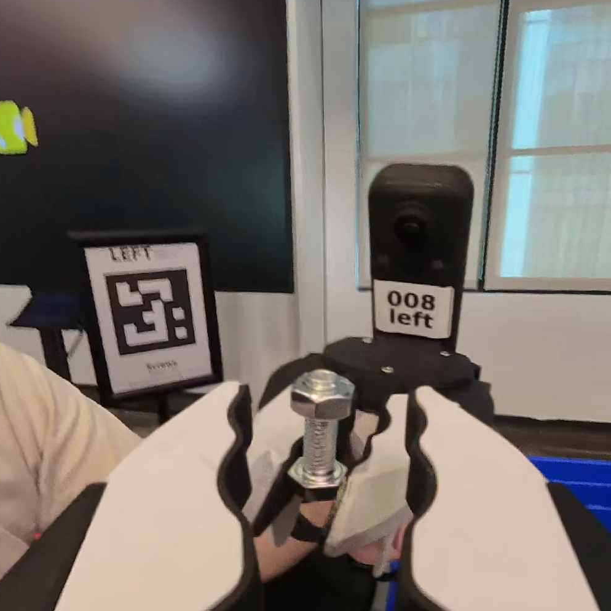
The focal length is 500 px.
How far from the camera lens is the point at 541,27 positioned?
266.7 cm

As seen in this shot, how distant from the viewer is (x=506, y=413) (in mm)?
2749

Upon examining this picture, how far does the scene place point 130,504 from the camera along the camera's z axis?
84 millimetres

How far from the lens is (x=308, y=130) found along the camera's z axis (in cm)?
275.9

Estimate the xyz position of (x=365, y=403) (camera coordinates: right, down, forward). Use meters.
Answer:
(0.027, 0.046, 0.217)

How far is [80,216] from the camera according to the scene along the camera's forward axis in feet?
5.736

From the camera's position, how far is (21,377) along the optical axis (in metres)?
0.417

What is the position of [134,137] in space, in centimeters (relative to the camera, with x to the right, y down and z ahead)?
(-49.4, -45.9, 164.1)

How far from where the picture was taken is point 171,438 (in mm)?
103

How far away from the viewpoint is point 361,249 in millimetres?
3029

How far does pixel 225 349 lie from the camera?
10.276ft
